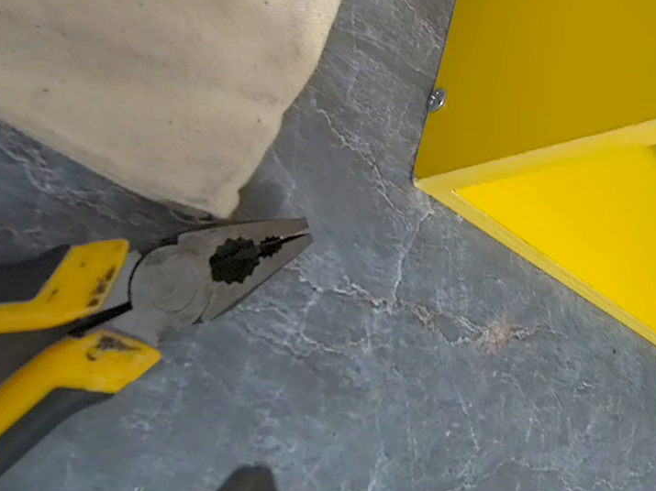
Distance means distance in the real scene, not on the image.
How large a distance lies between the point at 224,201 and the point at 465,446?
0.137 m

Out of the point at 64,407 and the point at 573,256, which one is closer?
the point at 64,407

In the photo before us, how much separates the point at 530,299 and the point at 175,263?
17.4 centimetres

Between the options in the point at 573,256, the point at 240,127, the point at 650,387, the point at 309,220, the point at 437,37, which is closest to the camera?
the point at 240,127

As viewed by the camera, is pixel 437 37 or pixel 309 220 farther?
pixel 437 37

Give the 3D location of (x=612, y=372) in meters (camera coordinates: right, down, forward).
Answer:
(0.154, 0.065, 0.320)

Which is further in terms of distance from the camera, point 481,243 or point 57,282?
point 481,243

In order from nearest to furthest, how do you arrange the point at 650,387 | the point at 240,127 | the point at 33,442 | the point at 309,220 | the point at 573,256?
the point at 33,442 → the point at 240,127 → the point at 309,220 → the point at 573,256 → the point at 650,387

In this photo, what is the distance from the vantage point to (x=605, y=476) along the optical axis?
0.308m

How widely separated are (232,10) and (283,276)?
81 millimetres

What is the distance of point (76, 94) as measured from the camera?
0.177 m

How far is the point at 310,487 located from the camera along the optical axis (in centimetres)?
21.4

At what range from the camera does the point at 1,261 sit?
0.566ft

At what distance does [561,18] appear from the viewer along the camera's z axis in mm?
209

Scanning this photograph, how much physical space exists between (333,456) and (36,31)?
146 mm

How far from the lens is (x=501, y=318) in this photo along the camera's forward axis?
273 millimetres

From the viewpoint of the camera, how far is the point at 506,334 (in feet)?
0.902

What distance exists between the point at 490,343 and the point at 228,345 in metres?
0.118

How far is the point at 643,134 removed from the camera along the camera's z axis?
0.168m

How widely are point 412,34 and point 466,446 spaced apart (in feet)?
0.526

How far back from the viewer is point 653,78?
0.165 m

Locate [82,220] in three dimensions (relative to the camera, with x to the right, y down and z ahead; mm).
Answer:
(-61, -8, 183)

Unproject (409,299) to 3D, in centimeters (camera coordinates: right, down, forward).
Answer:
(3.4, 1.9, 24.4)
